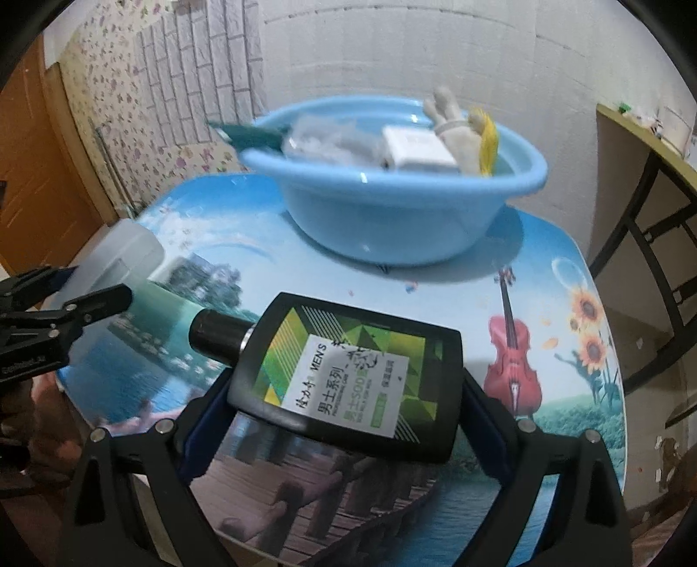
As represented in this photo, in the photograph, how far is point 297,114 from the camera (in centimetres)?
23.3

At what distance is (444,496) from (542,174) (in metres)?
0.195

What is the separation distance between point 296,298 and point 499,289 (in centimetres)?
16.1

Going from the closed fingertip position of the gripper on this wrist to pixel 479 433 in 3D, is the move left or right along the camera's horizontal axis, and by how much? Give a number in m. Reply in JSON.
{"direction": "right", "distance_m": 0.046}

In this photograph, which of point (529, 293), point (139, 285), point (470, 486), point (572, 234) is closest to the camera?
point (470, 486)

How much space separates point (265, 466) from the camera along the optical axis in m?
0.116

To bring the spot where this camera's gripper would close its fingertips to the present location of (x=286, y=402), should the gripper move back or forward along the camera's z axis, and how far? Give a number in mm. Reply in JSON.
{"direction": "back", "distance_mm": 41}

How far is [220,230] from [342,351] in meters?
0.216

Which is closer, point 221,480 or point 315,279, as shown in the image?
point 221,480

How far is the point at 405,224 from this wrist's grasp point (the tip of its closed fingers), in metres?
0.086

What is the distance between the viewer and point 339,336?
10.5cm

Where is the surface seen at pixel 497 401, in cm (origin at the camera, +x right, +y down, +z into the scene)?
(5.5, 3.9, 8.0)

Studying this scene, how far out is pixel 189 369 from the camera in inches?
6.00

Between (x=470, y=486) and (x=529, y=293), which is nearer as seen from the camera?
(x=470, y=486)

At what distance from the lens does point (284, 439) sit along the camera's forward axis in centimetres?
12.6

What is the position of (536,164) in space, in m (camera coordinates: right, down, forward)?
(0.137, -0.093, 0.139)

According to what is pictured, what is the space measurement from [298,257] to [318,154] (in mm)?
108

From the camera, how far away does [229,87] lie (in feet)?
1.936

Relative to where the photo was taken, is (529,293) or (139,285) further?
(529,293)

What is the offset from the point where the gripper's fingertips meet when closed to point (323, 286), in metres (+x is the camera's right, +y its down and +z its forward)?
(-0.017, -0.042, 0.065)

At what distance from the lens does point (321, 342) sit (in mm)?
104

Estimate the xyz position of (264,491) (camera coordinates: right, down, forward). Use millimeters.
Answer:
(-42, 102, 107)

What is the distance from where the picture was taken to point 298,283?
198mm

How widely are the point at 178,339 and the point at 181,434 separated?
0.128 meters

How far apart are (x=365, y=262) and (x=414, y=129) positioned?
0.352 feet

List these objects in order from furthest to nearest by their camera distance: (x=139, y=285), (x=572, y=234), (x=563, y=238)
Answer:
(x=572, y=234) > (x=563, y=238) > (x=139, y=285)

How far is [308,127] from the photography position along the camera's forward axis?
0.118 m
